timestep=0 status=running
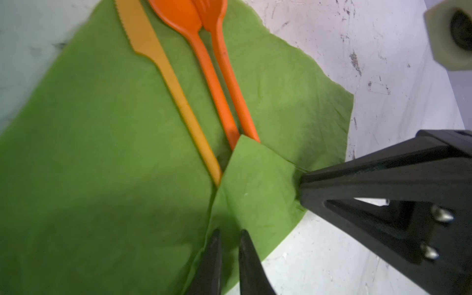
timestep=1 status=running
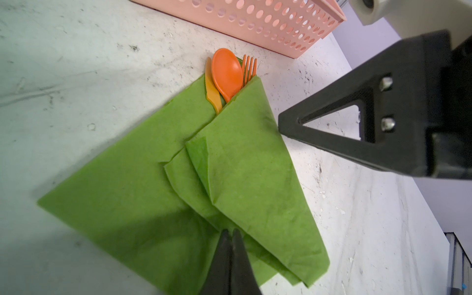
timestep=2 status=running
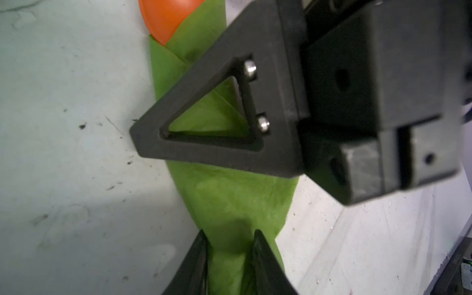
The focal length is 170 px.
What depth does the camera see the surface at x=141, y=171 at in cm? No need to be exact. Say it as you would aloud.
nine centimetres

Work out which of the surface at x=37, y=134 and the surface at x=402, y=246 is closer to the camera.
the surface at x=37, y=134

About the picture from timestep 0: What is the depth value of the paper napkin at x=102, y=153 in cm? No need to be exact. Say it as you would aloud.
eight centimetres

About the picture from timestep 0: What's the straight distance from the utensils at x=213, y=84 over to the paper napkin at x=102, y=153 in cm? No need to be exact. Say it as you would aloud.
seven centimetres

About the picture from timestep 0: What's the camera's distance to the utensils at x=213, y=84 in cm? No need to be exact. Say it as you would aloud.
ten centimetres

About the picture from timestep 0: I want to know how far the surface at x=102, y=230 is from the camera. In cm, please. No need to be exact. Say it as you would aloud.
eight centimetres

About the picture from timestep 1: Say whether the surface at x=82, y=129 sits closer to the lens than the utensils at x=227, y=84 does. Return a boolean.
true

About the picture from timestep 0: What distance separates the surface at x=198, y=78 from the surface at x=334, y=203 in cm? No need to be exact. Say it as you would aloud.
twelve centimetres

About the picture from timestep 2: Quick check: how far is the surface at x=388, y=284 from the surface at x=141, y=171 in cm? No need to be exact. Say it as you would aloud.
twenty-six centimetres

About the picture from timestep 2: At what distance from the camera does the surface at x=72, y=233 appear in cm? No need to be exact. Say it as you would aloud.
seven centimetres

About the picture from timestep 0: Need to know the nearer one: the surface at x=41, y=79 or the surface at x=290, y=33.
the surface at x=41, y=79

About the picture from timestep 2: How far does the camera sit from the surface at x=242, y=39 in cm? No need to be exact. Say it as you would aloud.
six centimetres

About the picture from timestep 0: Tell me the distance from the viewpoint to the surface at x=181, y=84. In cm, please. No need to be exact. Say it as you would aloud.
ten centimetres

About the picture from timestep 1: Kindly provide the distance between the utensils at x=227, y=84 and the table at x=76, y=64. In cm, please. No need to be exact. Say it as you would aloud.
eleven centimetres

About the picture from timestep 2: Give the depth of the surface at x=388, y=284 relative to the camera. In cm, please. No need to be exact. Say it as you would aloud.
seventeen centimetres

